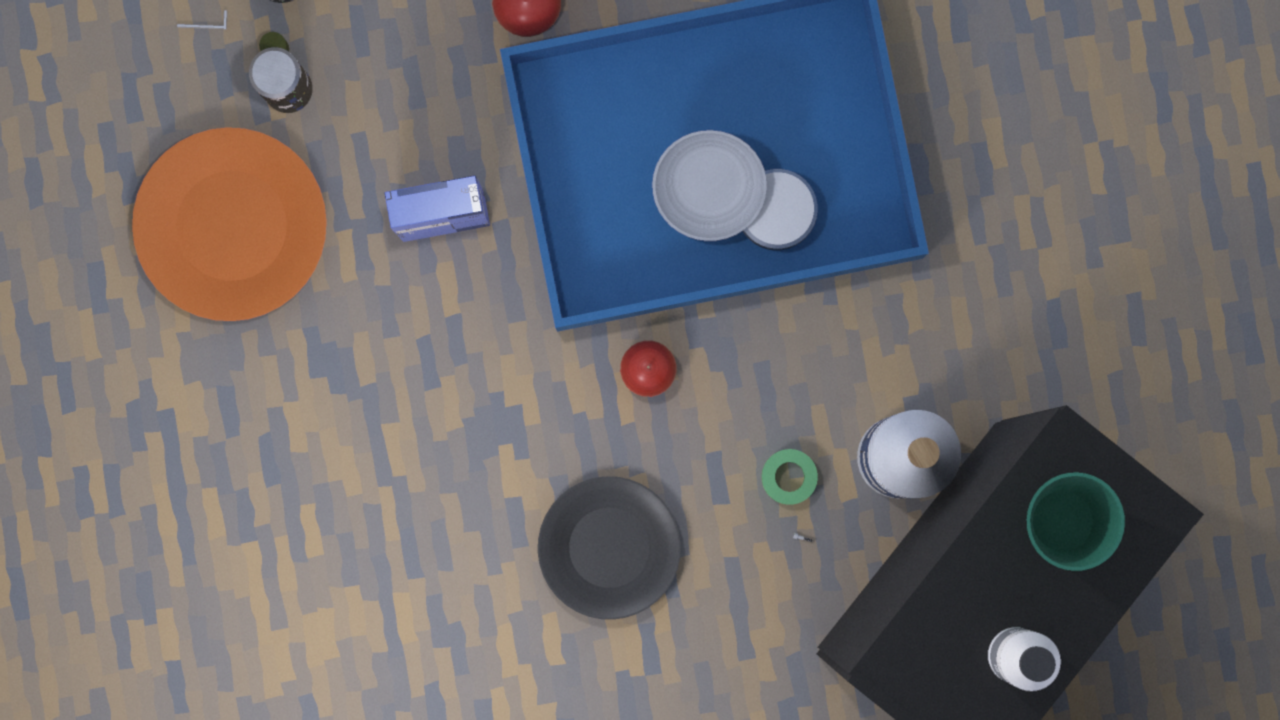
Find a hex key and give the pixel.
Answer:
[207, 26]

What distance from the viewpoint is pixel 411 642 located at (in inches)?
132.84

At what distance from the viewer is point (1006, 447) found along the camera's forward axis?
3056mm

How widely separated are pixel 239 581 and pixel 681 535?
1.559ft

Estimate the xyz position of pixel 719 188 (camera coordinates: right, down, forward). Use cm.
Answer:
(8.4, -18.2, 335.5)

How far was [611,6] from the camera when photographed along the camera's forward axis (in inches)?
134.05

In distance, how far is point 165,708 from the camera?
3.371 metres

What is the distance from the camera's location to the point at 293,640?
3374 millimetres

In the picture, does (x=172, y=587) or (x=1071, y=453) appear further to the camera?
(x=172, y=587)

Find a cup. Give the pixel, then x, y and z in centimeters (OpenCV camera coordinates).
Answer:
(1075,521), at (39.4, 14.6, 285.6)

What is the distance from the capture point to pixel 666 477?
338.2cm

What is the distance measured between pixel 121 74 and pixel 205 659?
0.635m

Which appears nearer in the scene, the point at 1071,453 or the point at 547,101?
the point at 1071,453

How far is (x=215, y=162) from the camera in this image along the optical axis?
3.389 m

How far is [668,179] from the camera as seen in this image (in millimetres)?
3348

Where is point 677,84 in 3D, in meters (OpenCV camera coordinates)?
(0.040, -0.296, 3.398)

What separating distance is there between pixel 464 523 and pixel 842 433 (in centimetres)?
41.6

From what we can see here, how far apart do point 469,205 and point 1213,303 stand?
2.666ft
